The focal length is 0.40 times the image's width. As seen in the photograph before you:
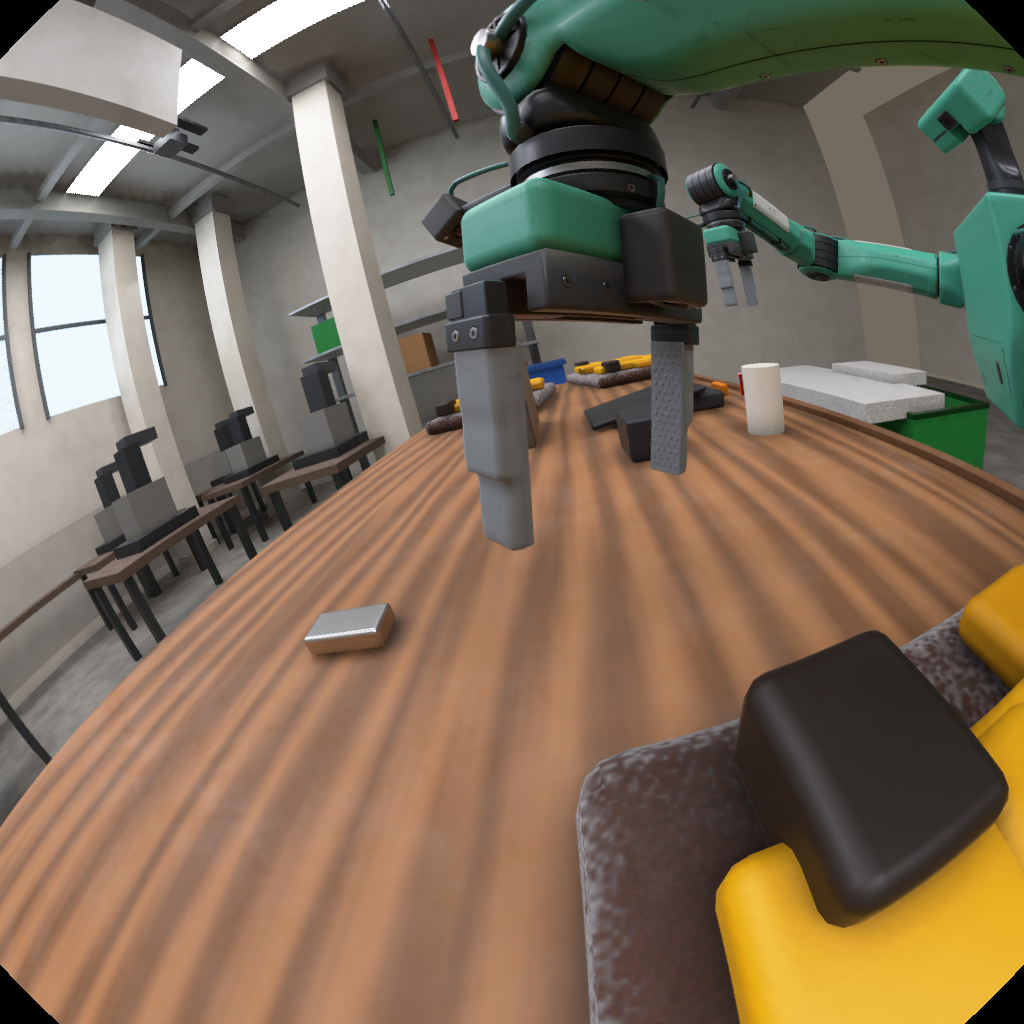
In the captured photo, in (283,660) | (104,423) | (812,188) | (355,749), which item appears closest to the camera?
(355,749)

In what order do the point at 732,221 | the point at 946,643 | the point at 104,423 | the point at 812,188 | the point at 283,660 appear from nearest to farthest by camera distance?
the point at 946,643, the point at 283,660, the point at 732,221, the point at 104,423, the point at 812,188

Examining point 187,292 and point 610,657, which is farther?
point 187,292

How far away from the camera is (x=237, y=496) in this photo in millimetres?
2657

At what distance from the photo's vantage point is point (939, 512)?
0.734 ft

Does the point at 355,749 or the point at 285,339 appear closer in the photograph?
the point at 355,749

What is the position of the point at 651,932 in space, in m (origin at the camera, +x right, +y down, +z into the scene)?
(0.035, 0.106, 0.060)

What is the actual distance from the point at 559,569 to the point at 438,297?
17.685ft

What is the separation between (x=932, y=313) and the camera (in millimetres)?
3608

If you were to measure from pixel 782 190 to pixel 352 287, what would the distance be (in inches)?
229.49

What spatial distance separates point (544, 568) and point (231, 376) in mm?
5448

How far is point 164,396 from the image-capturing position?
3.917 metres

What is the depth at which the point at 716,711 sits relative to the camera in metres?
0.166

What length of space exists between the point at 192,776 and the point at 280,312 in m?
6.586

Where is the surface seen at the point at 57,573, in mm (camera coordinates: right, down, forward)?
(-4449, 602, 2209)

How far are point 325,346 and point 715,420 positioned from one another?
14.966 ft

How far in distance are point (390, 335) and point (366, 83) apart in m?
3.115

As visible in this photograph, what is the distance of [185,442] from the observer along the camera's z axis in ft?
14.048

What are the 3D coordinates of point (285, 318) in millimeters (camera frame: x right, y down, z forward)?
(-3358, -2869, 5003)

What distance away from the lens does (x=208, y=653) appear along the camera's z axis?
1.049 feet

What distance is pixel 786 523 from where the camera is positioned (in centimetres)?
29.7

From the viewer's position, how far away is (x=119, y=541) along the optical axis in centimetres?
250.3

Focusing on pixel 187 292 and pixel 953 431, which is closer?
pixel 953 431
